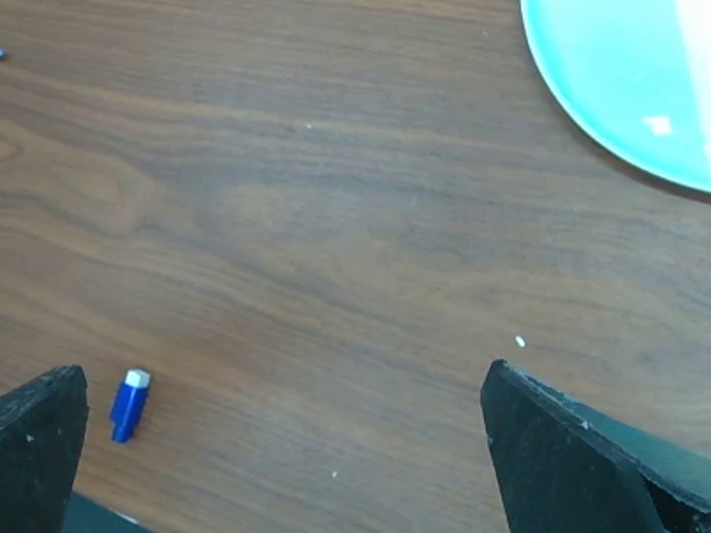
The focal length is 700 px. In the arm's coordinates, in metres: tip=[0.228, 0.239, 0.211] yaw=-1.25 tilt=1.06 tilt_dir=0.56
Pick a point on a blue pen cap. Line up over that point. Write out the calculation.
Blue pen cap: at (131, 393)
Where the gripper would land: (444, 387)
Error right in the picture ≈ -0.167 m
Error up in the picture ≈ -0.004 m
Picture right, in the arm's axes = (cos(yaw), sin(yaw)) = (cos(-1.25), sin(-1.25)) = (0.315, -0.949)
Picture up, in the arm's axes = (-sin(yaw), cos(yaw)) = (0.949, 0.315)
Move = error right * picture right + error up * picture up = -0.167 * (0.315, -0.949) + (-0.004) * (0.949, 0.315) = (-0.056, 0.157) m
Target = tip + move = (0.228, 0.239) + (-0.056, 0.157) = (0.172, 0.396) m
Distance to move = sqrt((-0.056)^2 + 0.157^2) = 0.167 m
Lined up before the move (within 0.02 m)? 0.167 >= 0.02, so no
